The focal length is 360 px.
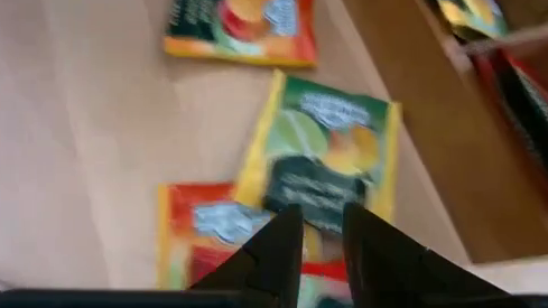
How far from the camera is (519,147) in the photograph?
0.12 meters

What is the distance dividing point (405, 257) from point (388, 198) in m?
0.09

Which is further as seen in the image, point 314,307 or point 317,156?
point 317,156

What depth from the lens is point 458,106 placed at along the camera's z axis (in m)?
0.14

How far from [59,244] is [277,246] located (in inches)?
4.30

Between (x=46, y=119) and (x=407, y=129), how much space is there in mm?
164

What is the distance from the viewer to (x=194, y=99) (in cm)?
17.1

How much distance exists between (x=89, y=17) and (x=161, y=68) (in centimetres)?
4.8

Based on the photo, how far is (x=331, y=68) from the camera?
185 millimetres

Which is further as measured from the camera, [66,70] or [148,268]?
[66,70]

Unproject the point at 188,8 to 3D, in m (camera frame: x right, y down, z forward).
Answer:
(-0.043, -0.074, 0.187)

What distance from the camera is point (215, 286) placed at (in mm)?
61

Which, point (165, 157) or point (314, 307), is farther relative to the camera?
point (165, 157)

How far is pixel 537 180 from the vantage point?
12.2 centimetres

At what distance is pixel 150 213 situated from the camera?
0.15 m

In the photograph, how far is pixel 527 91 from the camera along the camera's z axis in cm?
12.4

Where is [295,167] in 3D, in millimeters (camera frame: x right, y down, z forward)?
(9, 6, 156)

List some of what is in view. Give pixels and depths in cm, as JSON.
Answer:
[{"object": "green sachet", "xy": [317, 160], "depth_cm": 15.8}, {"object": "orange sachet", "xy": [241, 15], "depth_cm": 18.8}]
